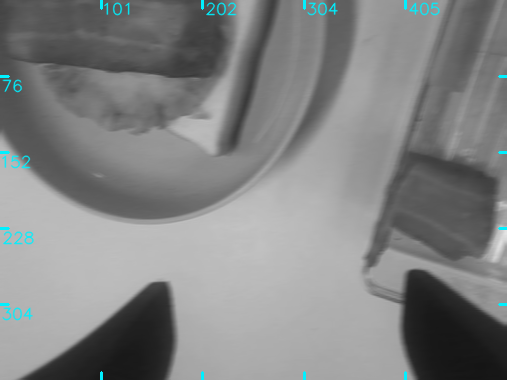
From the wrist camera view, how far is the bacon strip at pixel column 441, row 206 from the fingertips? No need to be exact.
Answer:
14 centimetres.
